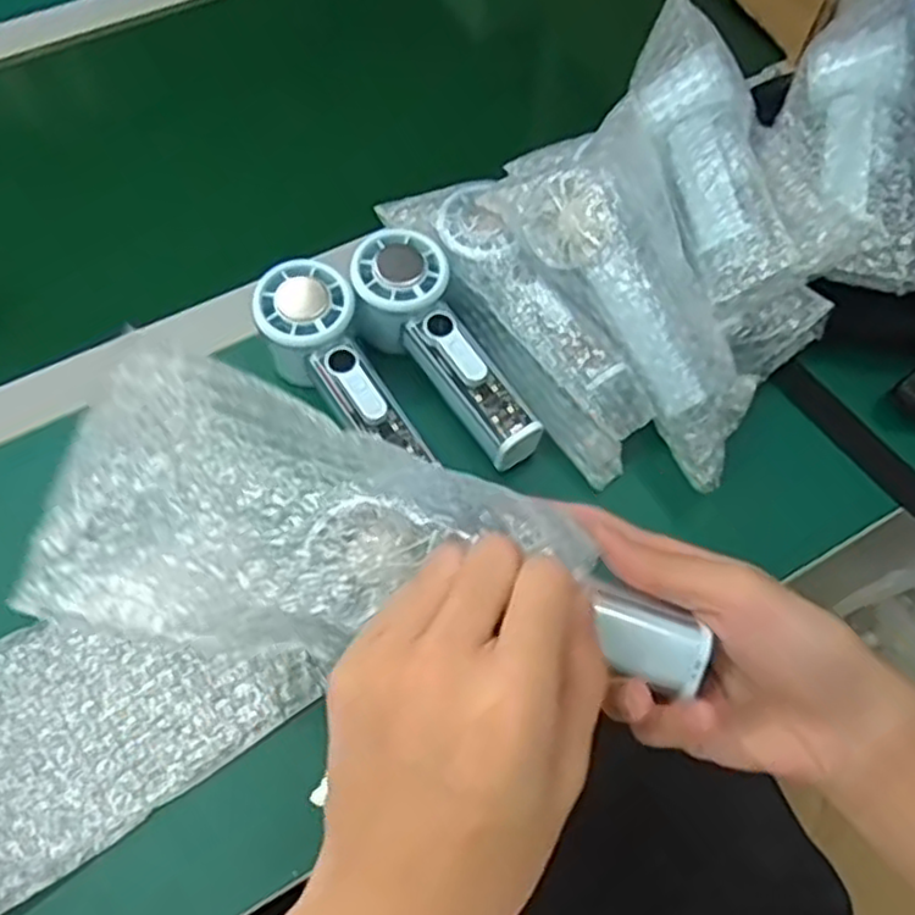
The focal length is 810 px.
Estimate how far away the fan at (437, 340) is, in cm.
48.9
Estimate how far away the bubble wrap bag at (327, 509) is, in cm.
30.8
